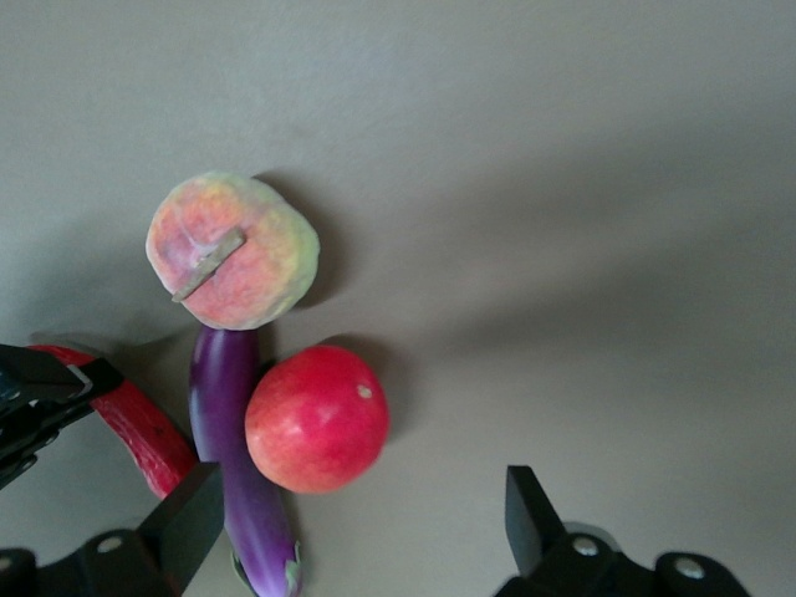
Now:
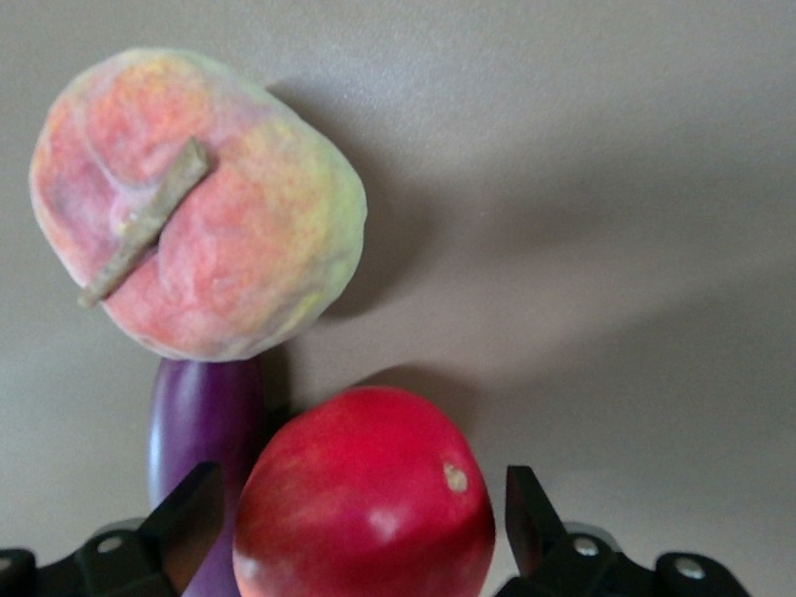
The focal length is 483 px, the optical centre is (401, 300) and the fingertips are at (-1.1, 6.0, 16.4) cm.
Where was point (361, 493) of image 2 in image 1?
[315, 397]
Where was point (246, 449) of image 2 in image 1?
[251, 380]
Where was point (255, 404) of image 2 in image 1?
[254, 357]
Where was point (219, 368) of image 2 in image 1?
[234, 336]
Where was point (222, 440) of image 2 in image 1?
[236, 376]
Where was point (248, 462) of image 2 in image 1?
[252, 386]
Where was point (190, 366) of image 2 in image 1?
[219, 333]
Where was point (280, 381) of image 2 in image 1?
[268, 343]
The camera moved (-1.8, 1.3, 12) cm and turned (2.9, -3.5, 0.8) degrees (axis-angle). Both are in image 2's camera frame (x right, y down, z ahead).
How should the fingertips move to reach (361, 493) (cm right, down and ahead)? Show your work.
Same point in image 1: (315, 397)
Lens distortion: small
Without the rotation = (315, 397) rotated by (-2.9, 3.5, -0.8) degrees = (346, 423)
Parallax in y = 423 - 493 = -70 px
Pixels from centre = 423 - 300 = 123 px
Depth = (focal length * move down - pixels from centre * move ahead) / parallax = (483 * 1.3 - 123 * 12) / (-70) = (627.9 - 1476) / (-70) = -848.1 / (-70) = 12.1 cm
Right of the camera = (x - centre x) * depth / focal length = (361 - 401) * 12.1 / 483 = -1.0 cm
Down from the camera = (y - centre y) * depth / focal length = (493 - 300) * 12.1 / 483 = 4.8 cm
From the fingertips = (right, down, depth) - fingertips = (-1.0, 4.8, 12.1) - (-1.1, 6.0, 16.4) = (0.1, -1.2, -4.3) cm
Would closing now pinch that exact spot? maybe
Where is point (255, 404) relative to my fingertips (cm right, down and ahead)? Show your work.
Same point in image 1: (254, 357)
Lens distortion: small
Without the rotation = (254, 357) rotated by (-2.9, 3.5, -0.8) degrees = (286, 383)
Parallax in x = 286 - 255 = 31 px
Pixels from centre = 286 - 401 = -115 px
Depth = (focal length * move right - pixels from centre * move ahead) / parallax = (483 * (-1.8) - (-115) * 12) / 31 = (-869.4 - (-1380)) / 31 = 510.6 / 31 = 16.5 cm
Right of the camera = (x - centre x) * depth / focal length = (255 - 401) * 16.5 / 483 = -5.0 cm
Down from the camera = (y - centre y) * depth / focal length = (404 - 300) * 16.5 / 483 = 3.6 cm
From the fingertips = (right, down, depth) - fingertips = (-5.0, 3.6, 16.5) - (-1.1, 6.0, 16.4) = (-3.9, -2.4, 0.1) cm
Would closing now pinch that exact spot? no
